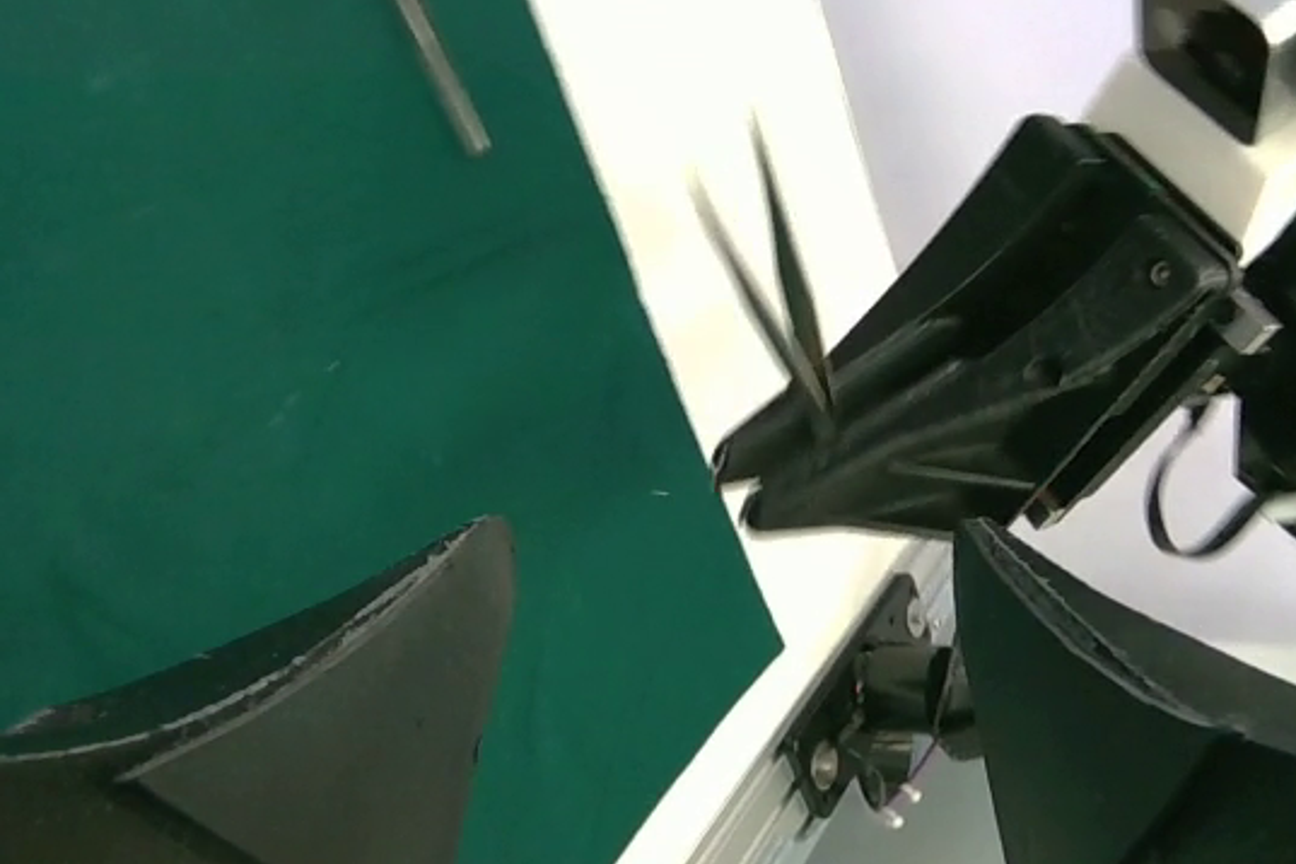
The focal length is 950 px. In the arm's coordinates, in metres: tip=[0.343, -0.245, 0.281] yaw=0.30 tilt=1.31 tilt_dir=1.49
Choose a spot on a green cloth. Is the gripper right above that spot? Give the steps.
Green cloth: pixel (307, 336)
Spot straight below the gripper: (85, 577)
Gap right in the image ≈ 0.061 m
Gap up in the image ≈ 0.097 m
Image right, in the arm's axes = (cos(yaw), sin(yaw)) = (cos(0.30), sin(0.30)) = (0.955, 0.296)
Image up, in the arm's axes = (-sin(yaw), cos(yaw)) = (-0.296, 0.955)
Move = gap right × image right + gap up × image up = 0.061 × (0.955, 0.296) + 0.097 × (-0.296, 0.955) = (0.030, 0.111) m
Goal = tip + move = (0.343, -0.245) + (0.030, 0.111) = (0.373, -0.134) m
Distance to move = √(0.030² + 0.111²) = 0.115 m
Lined up (within 0.02 m)? 0.115 ≥ 0.02, so no
